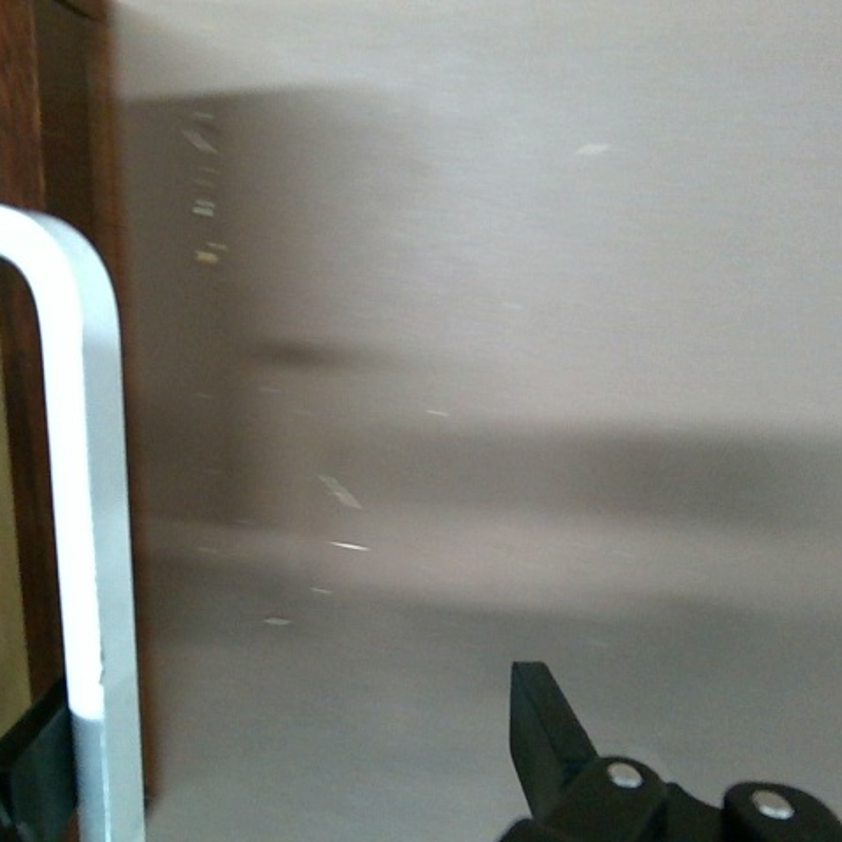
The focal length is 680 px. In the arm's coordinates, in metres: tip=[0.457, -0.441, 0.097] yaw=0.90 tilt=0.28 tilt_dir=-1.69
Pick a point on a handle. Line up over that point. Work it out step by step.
Handle: at (81, 493)
Where the gripper would land: (394, 527)
Gap right in the picture ≈ -0.029 m
Gap up in the picture ≈ 0.060 m
Picture right, in the arm's axes = (cos(yaw), sin(yaw)) = (cos(0.90), sin(0.90)) = (0.622, 0.783)
Picture up, in the arm's axes = (-sin(yaw), cos(yaw)) = (-0.783, 0.622)
Move = gap right · picture right + gap up · picture up = -0.029 · (0.622, 0.783) + 0.060 · (-0.783, 0.622) = (-0.065, 0.015) m
New position = tip + move = (0.457, -0.441) + (-0.065, 0.015) = (0.392, -0.426) m
Length of the move = √((-0.065)² + 0.015²) = 0.067 m
Lined up to begin with (within 0.02 m)? 0.067 ≥ 0.02, so no
